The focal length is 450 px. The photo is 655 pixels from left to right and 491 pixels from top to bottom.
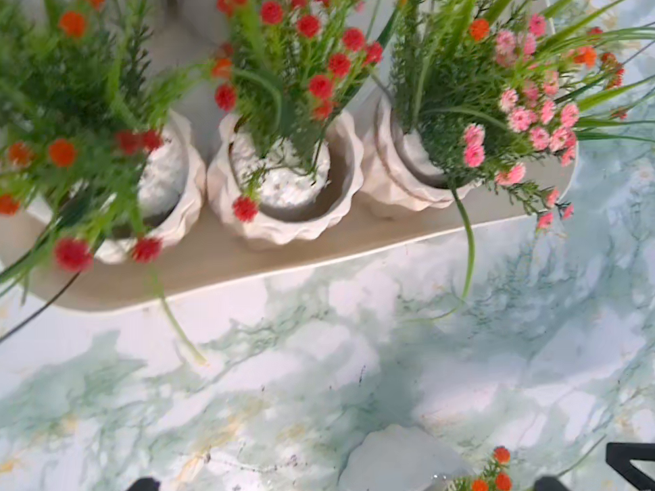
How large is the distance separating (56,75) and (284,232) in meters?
0.124

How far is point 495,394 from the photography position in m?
0.380

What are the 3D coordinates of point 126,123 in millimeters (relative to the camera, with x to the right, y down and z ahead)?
(-77, -44, 175)

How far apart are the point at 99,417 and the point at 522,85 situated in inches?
11.97

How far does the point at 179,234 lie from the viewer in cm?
25.2

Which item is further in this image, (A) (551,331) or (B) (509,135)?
(A) (551,331)

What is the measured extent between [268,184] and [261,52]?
90mm

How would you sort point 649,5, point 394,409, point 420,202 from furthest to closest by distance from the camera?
point 649,5 > point 394,409 > point 420,202

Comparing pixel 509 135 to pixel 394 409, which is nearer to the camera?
pixel 509 135

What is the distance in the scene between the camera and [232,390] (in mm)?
317

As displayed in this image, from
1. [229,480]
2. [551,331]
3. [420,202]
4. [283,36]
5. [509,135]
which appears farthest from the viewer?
[551,331]

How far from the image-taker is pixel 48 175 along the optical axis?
0.156 metres

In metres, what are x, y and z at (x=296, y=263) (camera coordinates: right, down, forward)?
(-0.016, 0.010, 0.259)

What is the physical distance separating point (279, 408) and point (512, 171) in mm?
219

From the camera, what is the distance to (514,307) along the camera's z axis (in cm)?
39.2

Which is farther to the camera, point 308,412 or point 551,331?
point 551,331

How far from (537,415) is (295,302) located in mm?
235

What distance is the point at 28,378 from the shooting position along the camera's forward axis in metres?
0.282

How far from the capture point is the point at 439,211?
12.42 inches

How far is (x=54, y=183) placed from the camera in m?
0.157

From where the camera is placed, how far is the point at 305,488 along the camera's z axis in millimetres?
328

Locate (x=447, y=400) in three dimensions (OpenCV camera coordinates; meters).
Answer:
(0.099, 0.118, 0.367)

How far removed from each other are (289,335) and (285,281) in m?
0.037
